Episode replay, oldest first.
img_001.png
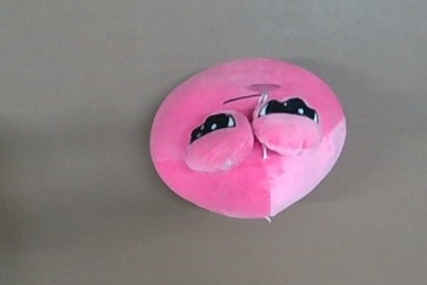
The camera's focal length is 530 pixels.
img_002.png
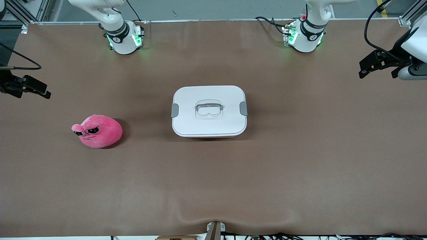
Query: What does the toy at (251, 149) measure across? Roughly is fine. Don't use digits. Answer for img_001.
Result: Seventeen centimetres
